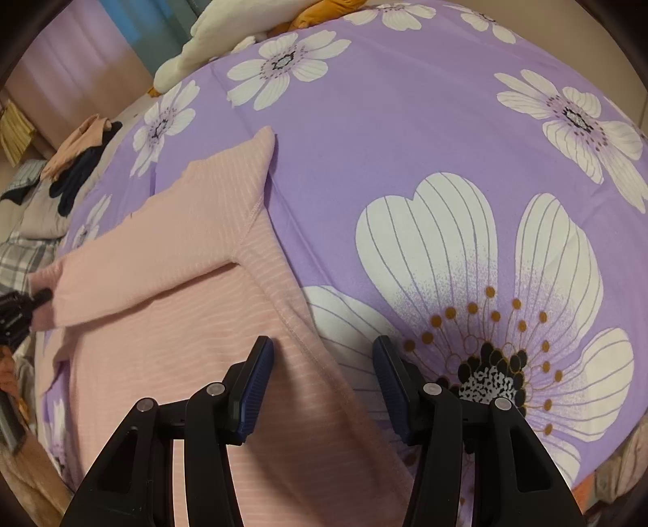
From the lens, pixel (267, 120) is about 0.257 m away.
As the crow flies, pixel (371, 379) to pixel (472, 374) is 0.048 m.
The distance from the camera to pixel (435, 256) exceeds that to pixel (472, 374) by 0.031 m.
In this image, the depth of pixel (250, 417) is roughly 0.076 m.
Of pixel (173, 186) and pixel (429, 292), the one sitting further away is pixel (173, 186).
